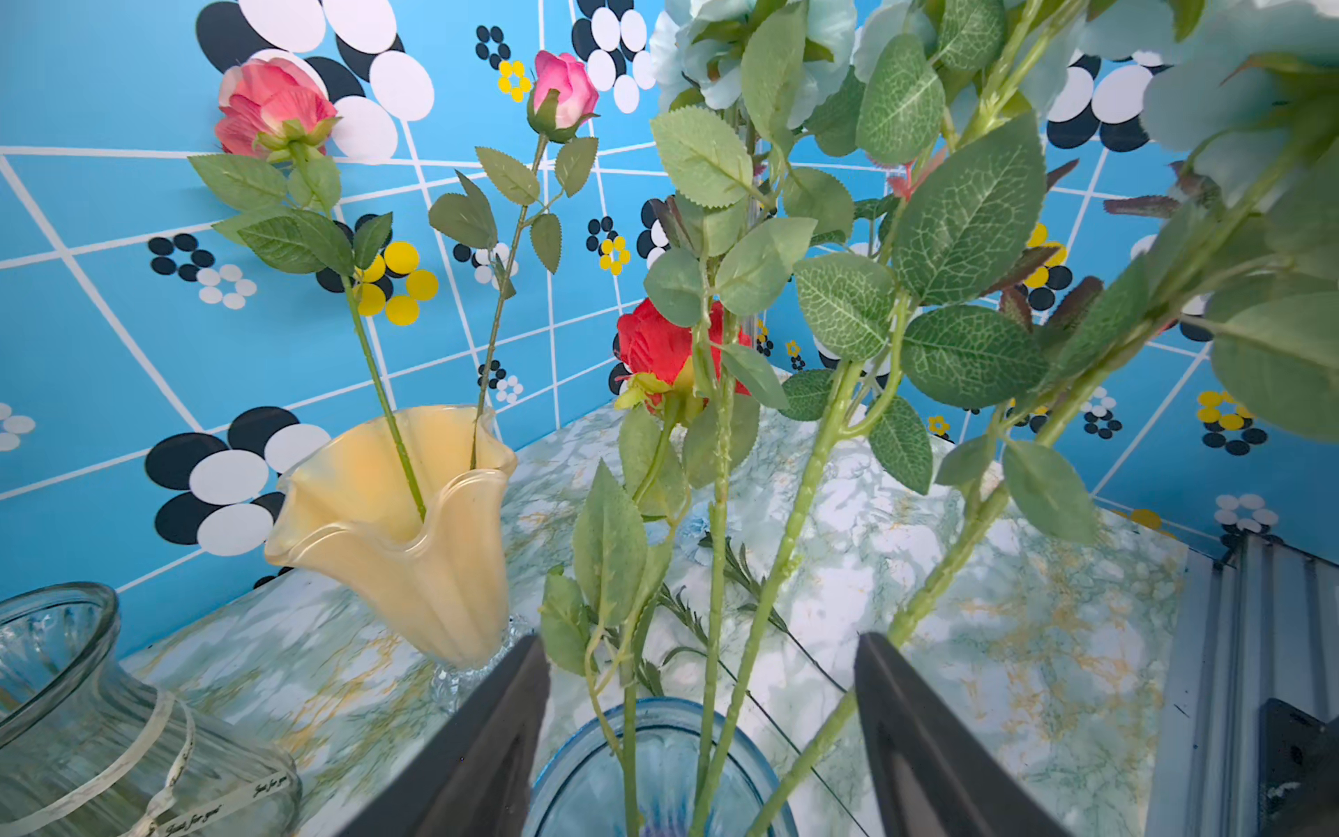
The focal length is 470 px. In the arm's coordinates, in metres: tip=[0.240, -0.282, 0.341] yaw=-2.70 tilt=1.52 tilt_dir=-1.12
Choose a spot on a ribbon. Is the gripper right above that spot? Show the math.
Ribbon: at (220, 807)
Where the gripper would land: below the picture
Gap right in the picture ≈ -0.296 m
Gap up in the picture ≈ 0.074 m
Picture right, in the arm's axes = (cos(yaw), sin(yaw)) = (cos(-2.70), sin(-2.70)) = (-0.904, -0.427)
Picture up, in the arm's axes = (-sin(yaw), cos(yaw)) = (0.427, -0.904)
Move = gap right * picture right + gap up * picture up = -0.296 * (-0.904, -0.427) + 0.074 * (0.427, -0.904) = (0.299, 0.059) m
Target = tip + move = (0.240, -0.282) + (0.299, 0.059) = (0.539, -0.223) m
Distance to move = sqrt(0.299^2 + 0.059^2) = 0.305 m
Lined up (within 0.02 m)? 0.305 >= 0.02, so no
